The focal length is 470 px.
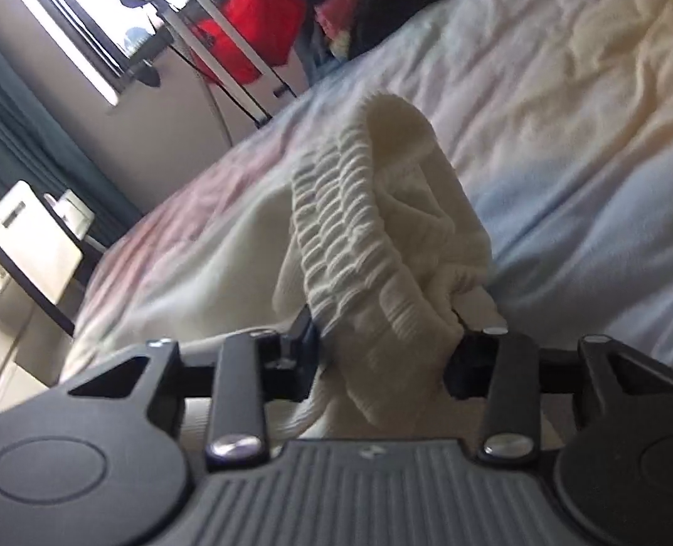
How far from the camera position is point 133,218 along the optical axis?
1954 millimetres

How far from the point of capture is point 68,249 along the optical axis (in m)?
1.480

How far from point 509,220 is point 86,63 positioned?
6.535 ft

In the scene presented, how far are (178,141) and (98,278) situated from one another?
122.2cm

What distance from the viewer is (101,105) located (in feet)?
5.593

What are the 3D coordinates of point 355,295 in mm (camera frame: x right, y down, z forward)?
(4, 5, 110)

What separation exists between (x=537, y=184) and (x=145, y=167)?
1.908 metres

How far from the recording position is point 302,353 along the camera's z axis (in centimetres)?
10.0

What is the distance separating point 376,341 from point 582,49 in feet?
1.197

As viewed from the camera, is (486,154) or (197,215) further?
(197,215)

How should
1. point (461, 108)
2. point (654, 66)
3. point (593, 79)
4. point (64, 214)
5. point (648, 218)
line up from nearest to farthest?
point (648, 218), point (654, 66), point (593, 79), point (461, 108), point (64, 214)

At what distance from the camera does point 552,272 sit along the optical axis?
227mm

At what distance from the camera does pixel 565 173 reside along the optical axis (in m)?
0.264

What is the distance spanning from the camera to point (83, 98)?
1.681 m

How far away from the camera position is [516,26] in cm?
41.9

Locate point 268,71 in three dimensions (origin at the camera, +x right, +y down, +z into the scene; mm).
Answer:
(-213, -592, 1287)

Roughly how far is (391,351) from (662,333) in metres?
0.140

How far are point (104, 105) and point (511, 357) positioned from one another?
203.8cm

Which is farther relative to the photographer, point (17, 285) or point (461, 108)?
point (17, 285)

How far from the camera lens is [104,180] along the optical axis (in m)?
1.838

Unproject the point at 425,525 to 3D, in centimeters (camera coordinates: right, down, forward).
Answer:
(1.0, 3.0, 4.8)

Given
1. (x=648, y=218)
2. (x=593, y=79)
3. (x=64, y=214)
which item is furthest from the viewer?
(x=64, y=214)

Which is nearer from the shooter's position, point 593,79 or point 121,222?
point 593,79
